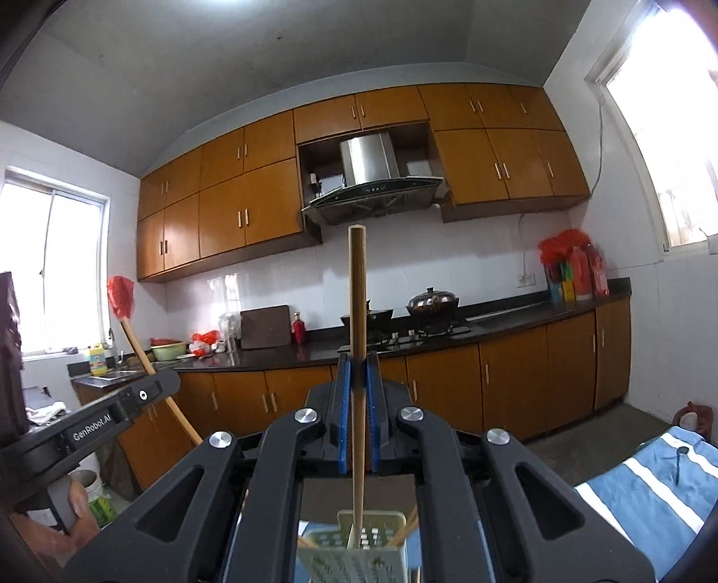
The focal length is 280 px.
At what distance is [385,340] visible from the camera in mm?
1464

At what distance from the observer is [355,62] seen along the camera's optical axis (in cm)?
150.4

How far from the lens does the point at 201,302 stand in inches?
81.66

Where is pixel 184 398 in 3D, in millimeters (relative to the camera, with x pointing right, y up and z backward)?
(-1145, -704, -1462)

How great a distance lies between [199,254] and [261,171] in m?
0.704

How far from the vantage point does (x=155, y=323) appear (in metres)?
1.946

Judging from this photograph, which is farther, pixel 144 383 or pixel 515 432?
pixel 515 432

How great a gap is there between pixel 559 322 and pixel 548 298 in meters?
0.591

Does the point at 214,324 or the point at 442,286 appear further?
the point at 214,324

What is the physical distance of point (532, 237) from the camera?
1.725 m

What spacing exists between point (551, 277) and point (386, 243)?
47.61 inches

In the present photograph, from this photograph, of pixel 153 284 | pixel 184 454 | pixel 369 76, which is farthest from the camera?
pixel 153 284

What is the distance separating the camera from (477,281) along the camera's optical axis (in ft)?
5.830

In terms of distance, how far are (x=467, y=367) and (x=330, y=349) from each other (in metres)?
0.753

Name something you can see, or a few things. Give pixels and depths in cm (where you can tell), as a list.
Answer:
- dark counter (515, 314)
- pale green perforated utensil holder (359, 554)
- lidded pot (431, 305): 145.9 cm

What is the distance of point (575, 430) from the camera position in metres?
1.108

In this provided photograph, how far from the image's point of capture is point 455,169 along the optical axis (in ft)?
4.825

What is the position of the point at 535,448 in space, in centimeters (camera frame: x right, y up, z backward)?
(98.3, -87.7, -112.6)
